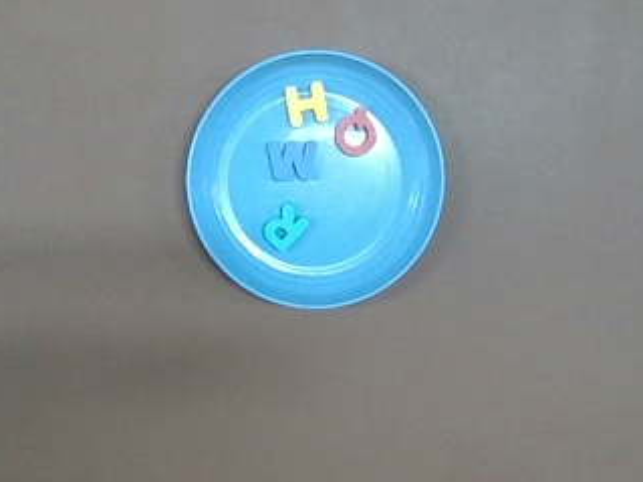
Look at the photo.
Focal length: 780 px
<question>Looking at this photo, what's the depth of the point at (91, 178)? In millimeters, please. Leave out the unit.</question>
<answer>614</answer>
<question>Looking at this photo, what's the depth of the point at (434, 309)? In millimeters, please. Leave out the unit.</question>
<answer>636</answer>
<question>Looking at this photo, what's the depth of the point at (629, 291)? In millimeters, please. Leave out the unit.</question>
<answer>640</answer>
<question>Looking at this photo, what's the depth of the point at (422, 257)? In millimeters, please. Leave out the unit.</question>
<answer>630</answer>
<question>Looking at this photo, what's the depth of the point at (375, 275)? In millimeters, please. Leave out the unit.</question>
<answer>613</answer>
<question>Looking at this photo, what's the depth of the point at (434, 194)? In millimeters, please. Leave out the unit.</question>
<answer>606</answer>
